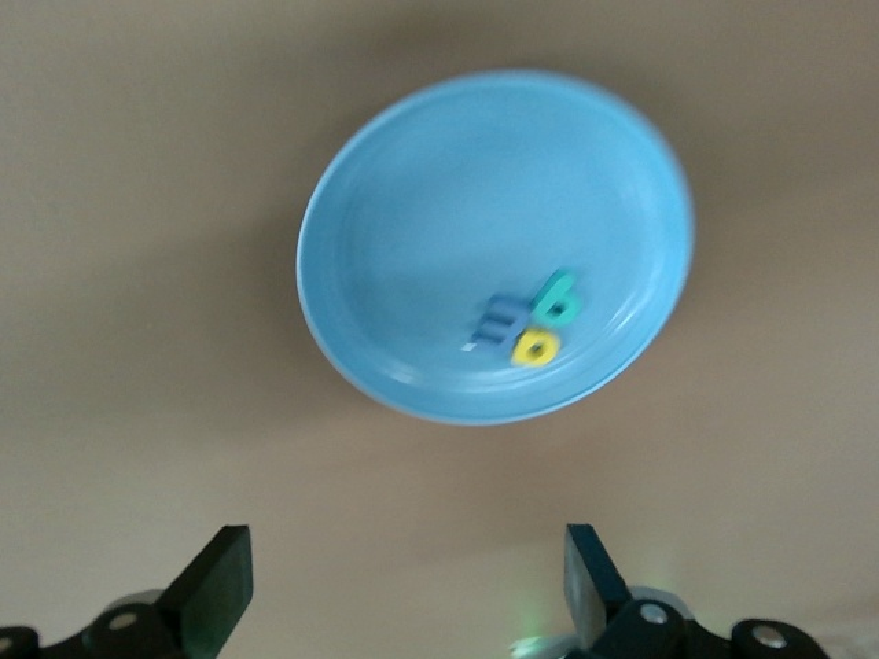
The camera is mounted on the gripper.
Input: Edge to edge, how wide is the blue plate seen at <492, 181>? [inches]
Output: 7.6 inches
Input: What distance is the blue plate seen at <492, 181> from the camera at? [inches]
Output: 10.3 inches
